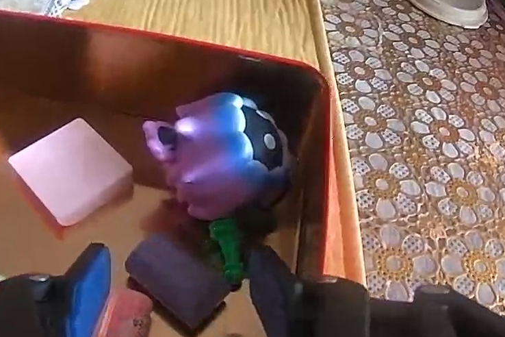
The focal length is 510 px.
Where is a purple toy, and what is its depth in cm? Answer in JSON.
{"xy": [224, 156], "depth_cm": 18.1}
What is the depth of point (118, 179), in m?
0.21
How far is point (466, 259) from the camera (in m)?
0.21
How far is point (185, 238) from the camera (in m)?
0.21
